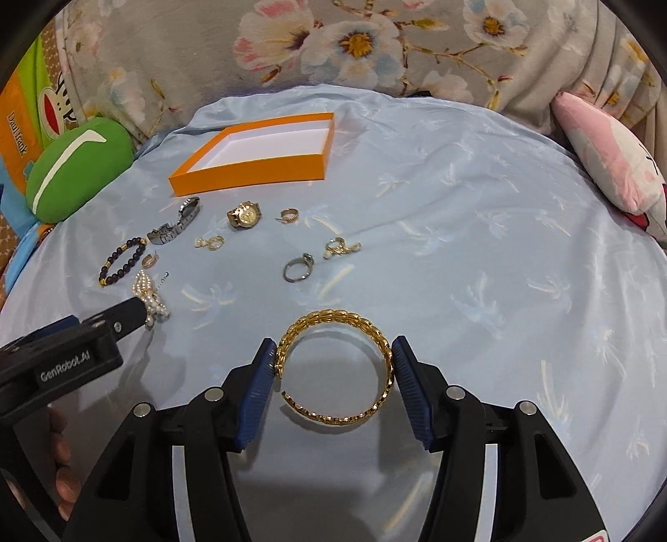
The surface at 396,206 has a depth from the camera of 23.0 centimeters.
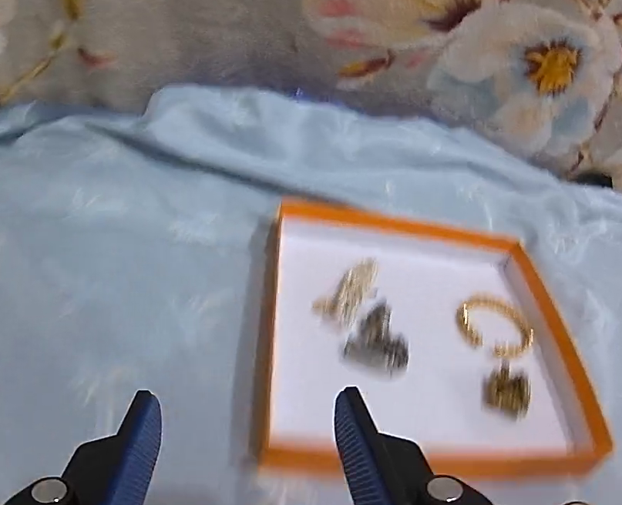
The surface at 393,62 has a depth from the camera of 43.2 centimeters.
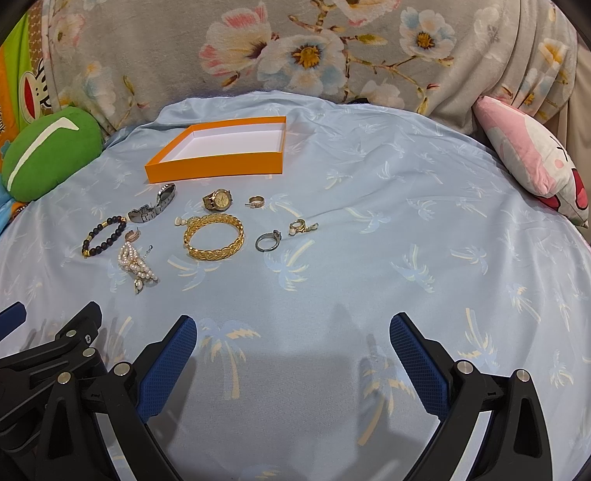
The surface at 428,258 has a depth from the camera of 19.7 centimeters.
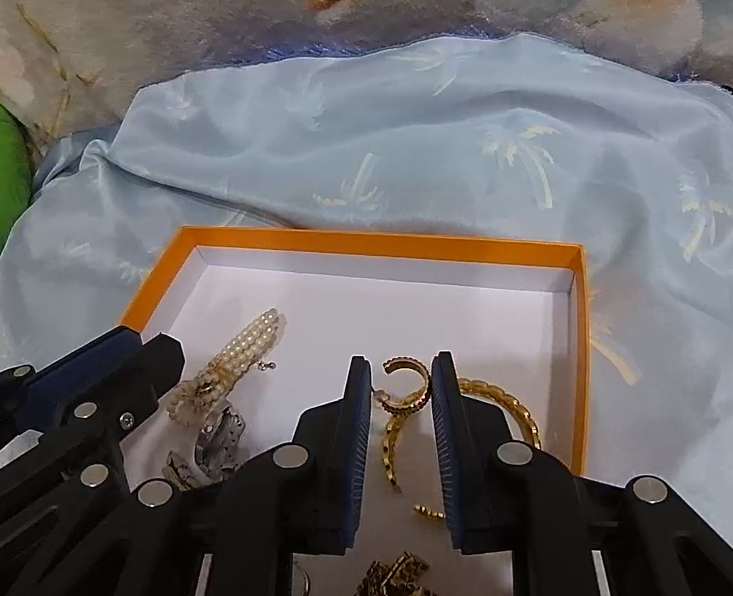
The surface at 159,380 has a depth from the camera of 13.6 centimeters.
